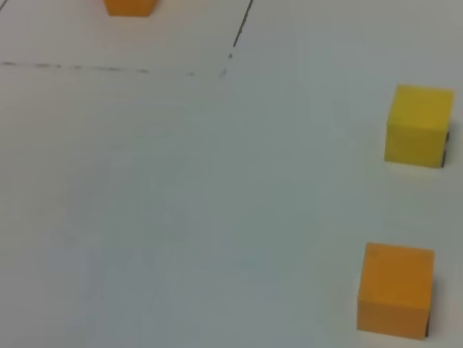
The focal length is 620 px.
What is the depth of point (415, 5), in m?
0.565
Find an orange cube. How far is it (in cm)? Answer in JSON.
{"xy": [398, 290], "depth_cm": 34.4}
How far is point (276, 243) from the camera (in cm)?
41.5
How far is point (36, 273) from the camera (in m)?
0.414
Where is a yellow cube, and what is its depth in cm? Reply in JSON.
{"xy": [420, 124], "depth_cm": 41.9}
